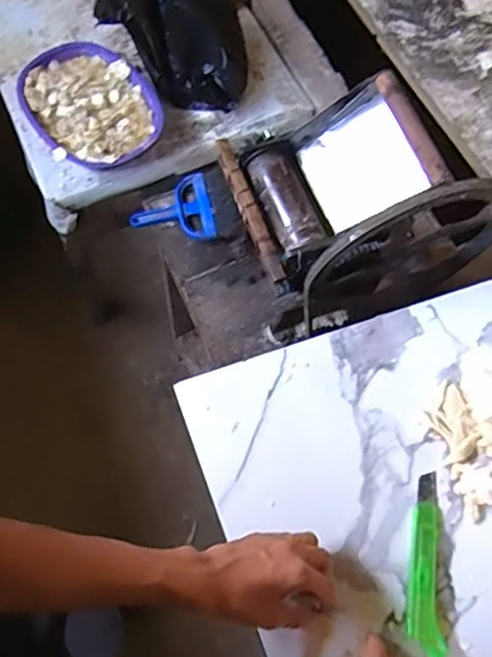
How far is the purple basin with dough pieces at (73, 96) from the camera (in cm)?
113.1
